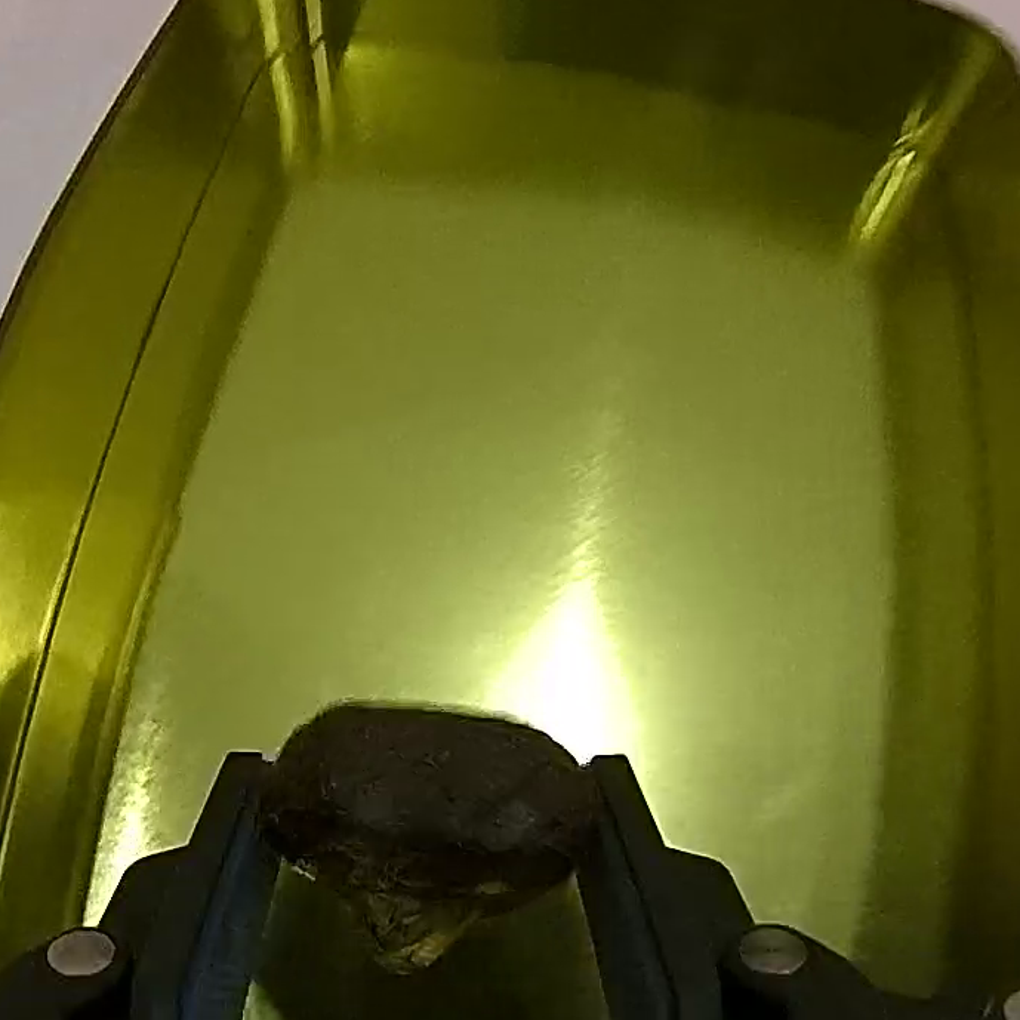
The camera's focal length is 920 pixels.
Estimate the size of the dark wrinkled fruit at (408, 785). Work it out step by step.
Real size: about 3.3 cm
Edges: (336, 706), (518, 906)
Size in pixels = sqrt((518 - 336)^2 + (906 - 706)^2) = 270 px
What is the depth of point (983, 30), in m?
0.15
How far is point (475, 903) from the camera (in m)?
0.10
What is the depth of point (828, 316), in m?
0.18
